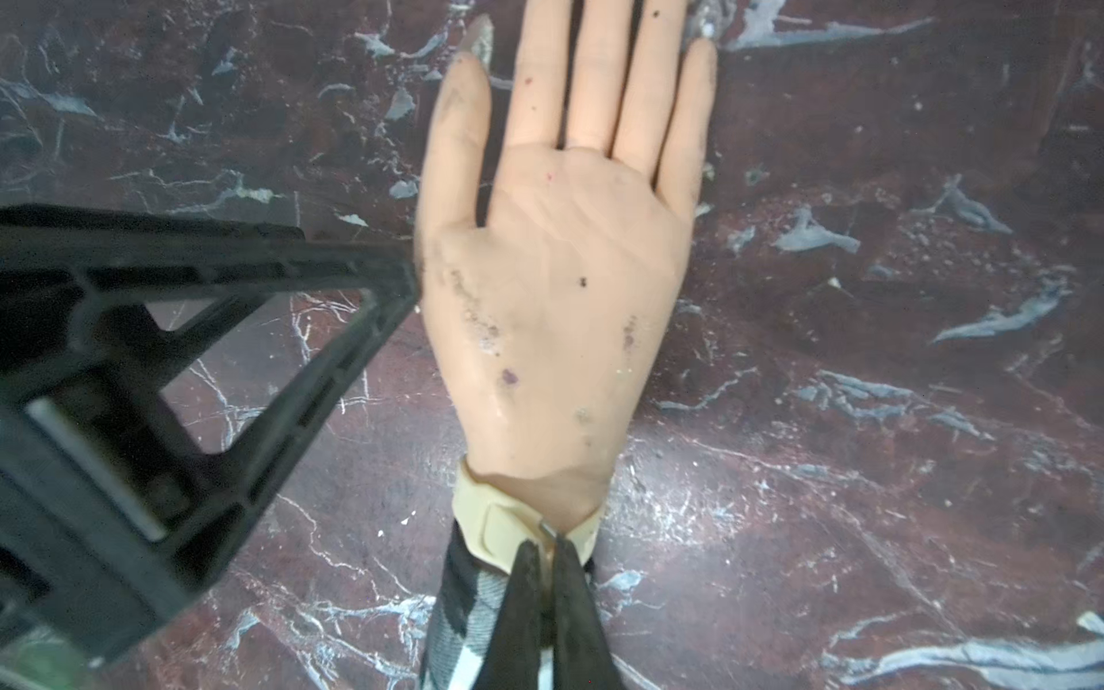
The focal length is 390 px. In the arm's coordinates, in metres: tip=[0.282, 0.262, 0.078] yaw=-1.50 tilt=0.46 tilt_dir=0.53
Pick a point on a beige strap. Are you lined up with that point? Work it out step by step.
Beige strap: pixel (508, 521)
Where the gripper would land: (559, 520)
Error right in the picture ≈ -0.014 m
Error up in the picture ≈ 0.002 m
Picture right, in the arm's axes = (cos(yaw), sin(yaw)) = (cos(-1.50), sin(-1.50)) = (0.071, -0.997)
Picture up, in the arm's axes = (-sin(yaw), cos(yaw)) = (0.997, 0.071)
Move = error right × picture right + error up × picture up = -0.014 × (0.071, -0.997) + 0.002 × (0.997, 0.071) = (0.001, 0.014) m
New position = tip + move = (0.282, 0.262) + (0.001, 0.014) = (0.283, 0.276) m
Distance to move = √(0.001² + 0.014²) = 0.014 m
Lined up (within 0.02 m)? 0.014 < 0.02, so yes
